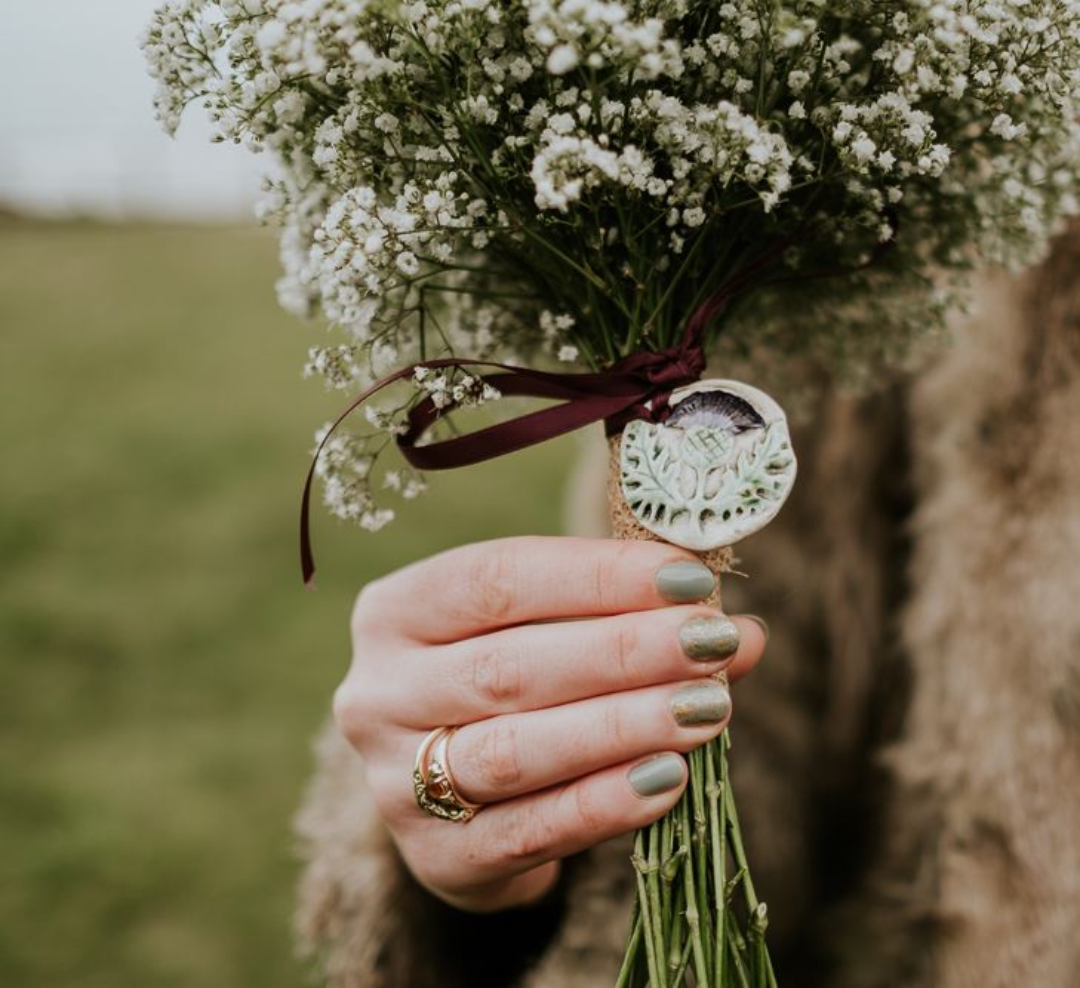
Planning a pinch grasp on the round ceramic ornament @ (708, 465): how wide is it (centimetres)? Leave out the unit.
3.8

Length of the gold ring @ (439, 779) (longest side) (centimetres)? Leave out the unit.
2.0

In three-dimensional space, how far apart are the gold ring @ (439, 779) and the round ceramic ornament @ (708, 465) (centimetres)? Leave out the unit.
9.7

